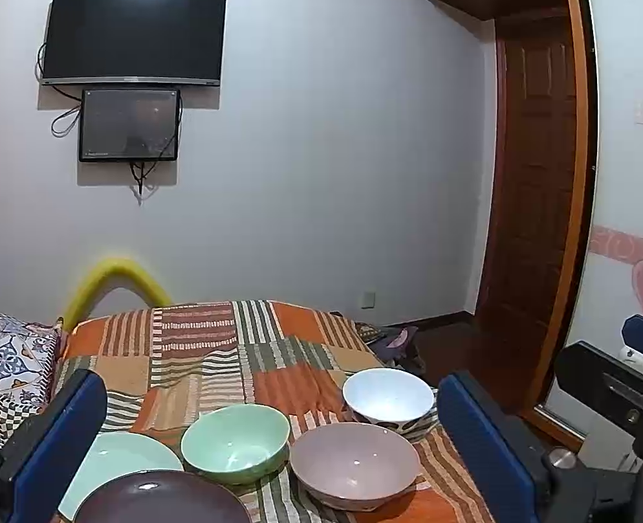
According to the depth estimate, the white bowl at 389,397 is 62.6 centimetres from the camera.
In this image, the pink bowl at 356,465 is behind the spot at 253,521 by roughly 10.2 centimetres.
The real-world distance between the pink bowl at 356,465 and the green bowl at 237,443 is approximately 17.0 centimetres.
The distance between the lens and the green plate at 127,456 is 45.9 centimetres.
